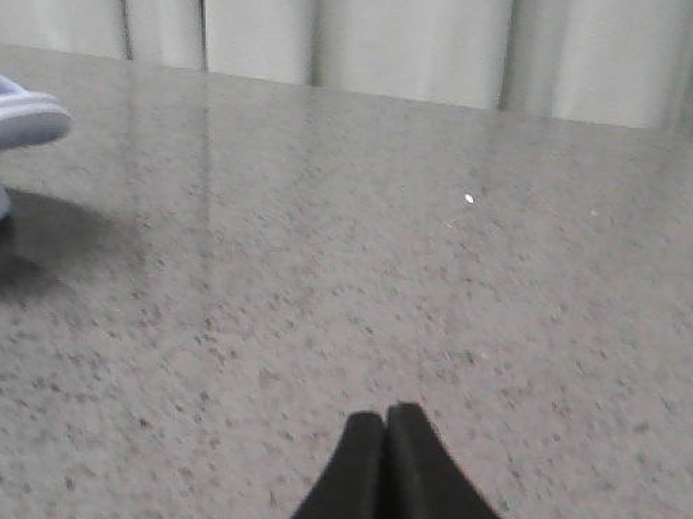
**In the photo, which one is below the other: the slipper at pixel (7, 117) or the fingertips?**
the fingertips

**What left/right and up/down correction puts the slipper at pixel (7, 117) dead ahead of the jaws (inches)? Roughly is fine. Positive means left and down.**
[5, -1]

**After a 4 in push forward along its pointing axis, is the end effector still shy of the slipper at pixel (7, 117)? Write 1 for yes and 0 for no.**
1

